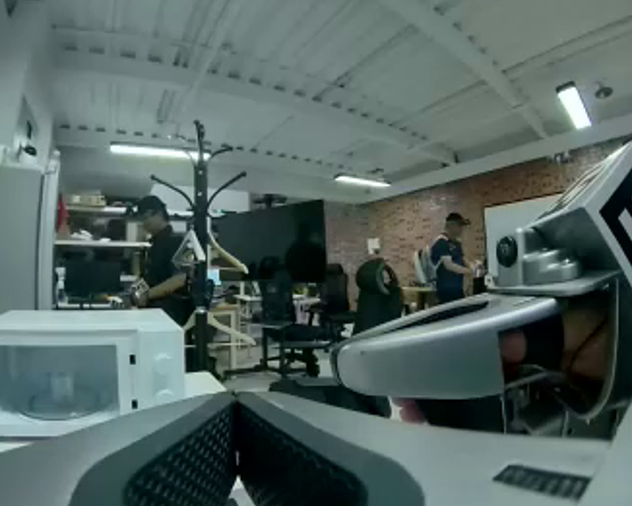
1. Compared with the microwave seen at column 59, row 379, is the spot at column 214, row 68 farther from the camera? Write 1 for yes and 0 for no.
1
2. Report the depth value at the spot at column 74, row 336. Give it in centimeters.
43.1 cm
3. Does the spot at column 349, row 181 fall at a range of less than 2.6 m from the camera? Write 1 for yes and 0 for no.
0
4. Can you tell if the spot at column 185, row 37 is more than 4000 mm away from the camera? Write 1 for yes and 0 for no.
0
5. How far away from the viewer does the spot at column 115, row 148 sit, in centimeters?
250.4 cm
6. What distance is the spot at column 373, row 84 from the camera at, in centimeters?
280.4 cm
